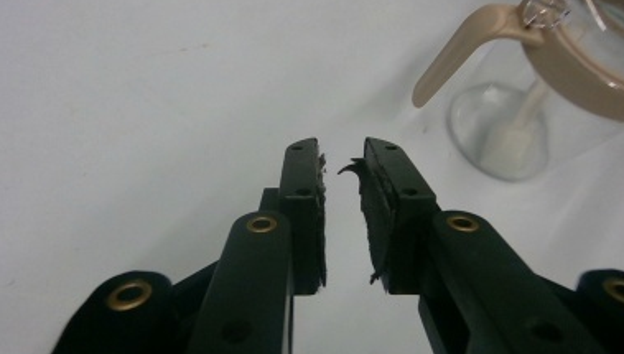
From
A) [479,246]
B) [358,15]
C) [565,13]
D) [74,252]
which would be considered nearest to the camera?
[479,246]

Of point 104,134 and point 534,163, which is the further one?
point 534,163

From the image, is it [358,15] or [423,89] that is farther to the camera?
[358,15]

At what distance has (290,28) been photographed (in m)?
0.25

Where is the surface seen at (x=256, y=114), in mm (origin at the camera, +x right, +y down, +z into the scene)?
(-34, -39, 221)

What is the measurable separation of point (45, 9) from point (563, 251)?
35.9cm

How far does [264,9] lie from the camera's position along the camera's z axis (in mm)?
256

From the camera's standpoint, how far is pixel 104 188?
0.19 m

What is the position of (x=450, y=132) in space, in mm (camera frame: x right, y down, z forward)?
(93, -30, 238)

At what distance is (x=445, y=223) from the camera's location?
0.241 ft

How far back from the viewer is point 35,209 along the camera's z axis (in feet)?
0.59

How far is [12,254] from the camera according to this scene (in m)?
0.17

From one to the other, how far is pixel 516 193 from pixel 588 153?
0.07 meters

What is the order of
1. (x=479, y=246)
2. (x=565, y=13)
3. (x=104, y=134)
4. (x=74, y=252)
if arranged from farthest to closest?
(x=104, y=134) > (x=74, y=252) > (x=565, y=13) > (x=479, y=246)

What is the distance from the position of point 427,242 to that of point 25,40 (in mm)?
263

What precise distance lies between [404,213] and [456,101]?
7.77 inches

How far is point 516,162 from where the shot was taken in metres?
0.23

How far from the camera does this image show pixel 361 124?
0.23m

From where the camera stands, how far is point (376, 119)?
0.765 ft

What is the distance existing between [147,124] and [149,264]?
0.265 ft

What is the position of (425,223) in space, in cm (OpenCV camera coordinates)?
(2.5, 1.0, 8.0)
